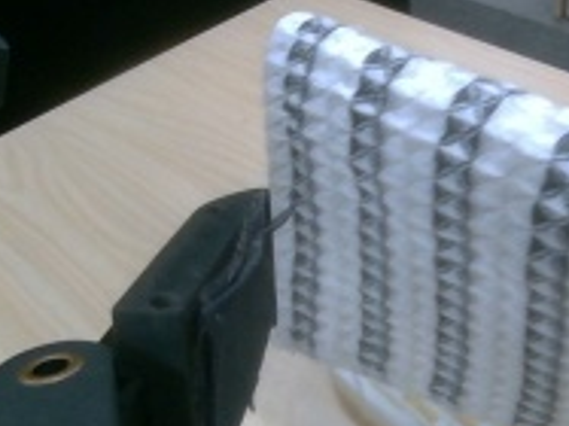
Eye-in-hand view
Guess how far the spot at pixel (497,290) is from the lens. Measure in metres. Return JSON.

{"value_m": 0.201}

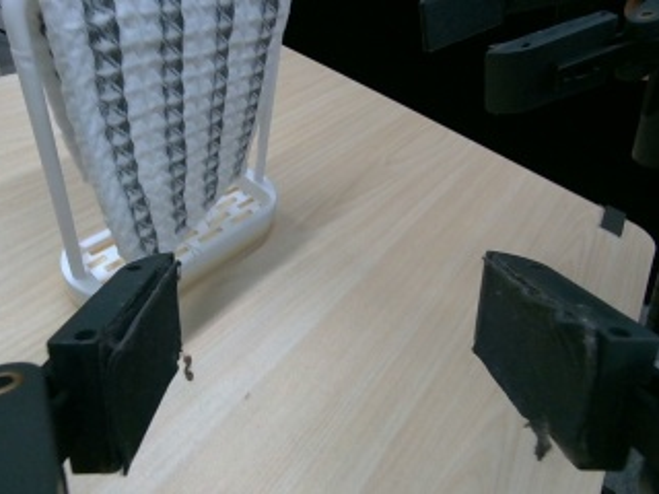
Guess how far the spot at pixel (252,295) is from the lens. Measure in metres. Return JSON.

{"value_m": 0.307}

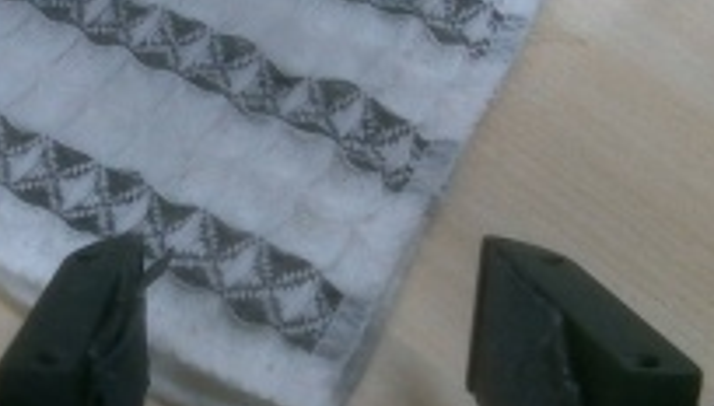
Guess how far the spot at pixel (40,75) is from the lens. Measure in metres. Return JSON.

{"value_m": 0.136}

